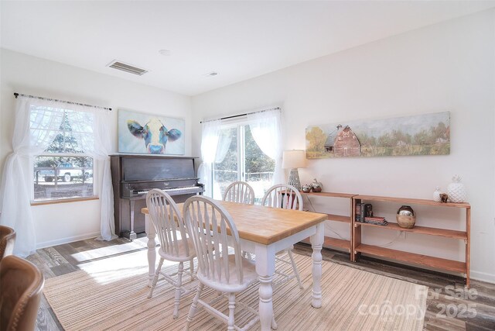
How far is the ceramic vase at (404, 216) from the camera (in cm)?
256.4
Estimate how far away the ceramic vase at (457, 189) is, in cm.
237.9
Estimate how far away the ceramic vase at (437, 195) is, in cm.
246.1
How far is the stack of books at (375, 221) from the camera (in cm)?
277.5
